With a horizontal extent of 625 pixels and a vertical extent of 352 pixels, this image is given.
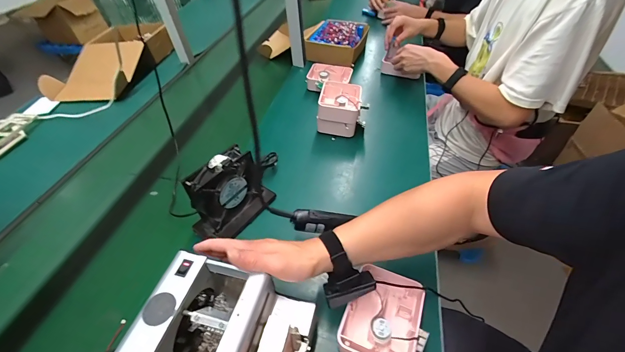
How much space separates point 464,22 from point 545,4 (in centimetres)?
42.2

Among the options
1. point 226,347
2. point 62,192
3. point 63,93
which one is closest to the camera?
point 226,347

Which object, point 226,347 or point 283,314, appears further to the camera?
point 283,314

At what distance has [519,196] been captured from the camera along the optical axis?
30.0 cm

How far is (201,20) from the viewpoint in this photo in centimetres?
179.5

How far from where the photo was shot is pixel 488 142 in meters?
0.833

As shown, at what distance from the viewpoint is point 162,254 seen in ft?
2.176

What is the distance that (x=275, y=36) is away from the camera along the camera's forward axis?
1149 mm

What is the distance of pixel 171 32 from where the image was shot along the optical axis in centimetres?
99.6

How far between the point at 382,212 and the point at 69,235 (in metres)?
0.712

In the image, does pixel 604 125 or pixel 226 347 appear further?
pixel 604 125

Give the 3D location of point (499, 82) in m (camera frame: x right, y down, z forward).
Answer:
(0.447, -0.223, 0.677)

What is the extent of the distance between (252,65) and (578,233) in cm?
101.6

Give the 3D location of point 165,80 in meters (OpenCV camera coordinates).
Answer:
(-0.580, -0.377, 1.115)

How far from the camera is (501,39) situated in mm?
672

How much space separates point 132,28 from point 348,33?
0.865 meters

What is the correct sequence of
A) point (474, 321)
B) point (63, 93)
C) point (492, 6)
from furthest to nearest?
point (63, 93), point (492, 6), point (474, 321)

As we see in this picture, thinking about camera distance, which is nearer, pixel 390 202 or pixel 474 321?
pixel 390 202

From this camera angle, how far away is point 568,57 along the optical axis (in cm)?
55.1

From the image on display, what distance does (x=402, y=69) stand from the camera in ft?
2.680

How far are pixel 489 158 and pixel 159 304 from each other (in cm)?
91.8

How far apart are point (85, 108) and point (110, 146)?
0.265m

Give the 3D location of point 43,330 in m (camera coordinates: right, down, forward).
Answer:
(-0.486, 0.279, 0.512)
